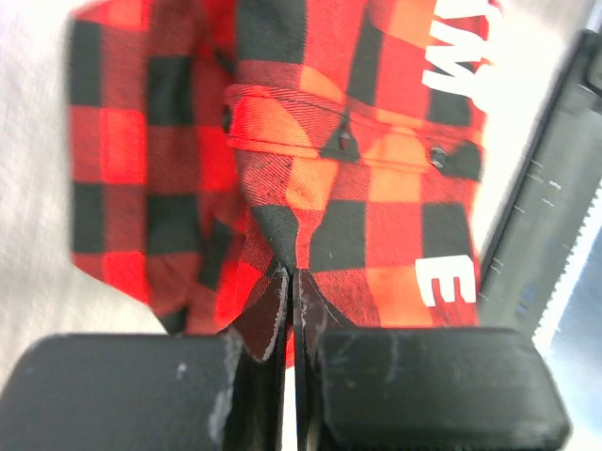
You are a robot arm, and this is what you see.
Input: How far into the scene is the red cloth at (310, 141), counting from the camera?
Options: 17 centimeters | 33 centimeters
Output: 17 centimeters
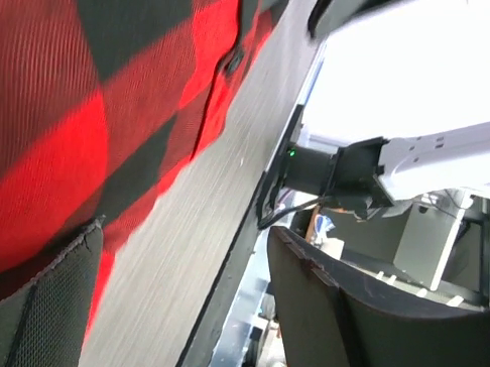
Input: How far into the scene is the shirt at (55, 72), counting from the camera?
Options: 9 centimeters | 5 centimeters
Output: 9 centimeters
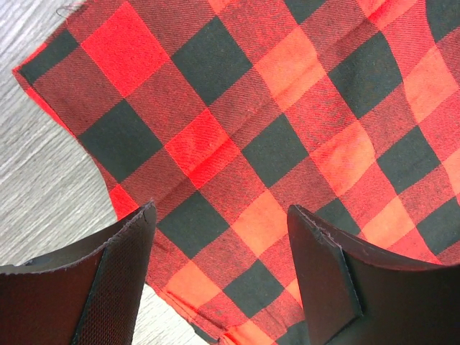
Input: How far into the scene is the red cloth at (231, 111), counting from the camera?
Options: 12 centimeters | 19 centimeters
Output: 19 centimeters
